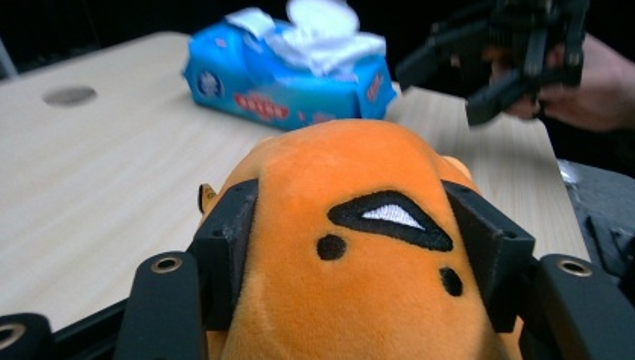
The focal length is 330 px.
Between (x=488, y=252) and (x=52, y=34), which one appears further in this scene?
(x=52, y=34)

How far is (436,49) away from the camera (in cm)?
27.9

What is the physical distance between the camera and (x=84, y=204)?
0.789 feet

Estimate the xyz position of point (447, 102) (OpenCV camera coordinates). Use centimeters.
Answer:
(17.1, -10.2, 43.2)

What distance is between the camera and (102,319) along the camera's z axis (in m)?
0.064

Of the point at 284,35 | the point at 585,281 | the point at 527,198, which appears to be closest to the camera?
the point at 585,281

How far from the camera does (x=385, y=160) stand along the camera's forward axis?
92 millimetres

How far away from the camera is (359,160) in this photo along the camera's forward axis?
0.091 m

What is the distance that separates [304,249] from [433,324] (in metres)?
0.031

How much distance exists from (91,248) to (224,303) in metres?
0.188

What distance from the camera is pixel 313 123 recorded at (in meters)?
0.317

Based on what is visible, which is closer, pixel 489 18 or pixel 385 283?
pixel 385 283

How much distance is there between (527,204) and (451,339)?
0.270m

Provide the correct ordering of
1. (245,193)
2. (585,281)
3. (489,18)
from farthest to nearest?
(489,18)
(245,193)
(585,281)

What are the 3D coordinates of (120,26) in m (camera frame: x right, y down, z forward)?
(-0.721, -0.563, 1.201)

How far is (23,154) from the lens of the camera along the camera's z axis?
0.279 meters

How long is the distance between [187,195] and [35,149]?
0.152 metres

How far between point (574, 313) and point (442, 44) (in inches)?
10.59

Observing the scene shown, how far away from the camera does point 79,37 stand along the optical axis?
2.045 meters

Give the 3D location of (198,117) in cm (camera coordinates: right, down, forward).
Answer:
(-12.6, -6.6, 34.8)

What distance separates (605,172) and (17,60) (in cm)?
303.0

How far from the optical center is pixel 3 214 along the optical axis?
0.227m

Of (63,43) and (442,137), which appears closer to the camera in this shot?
(442,137)
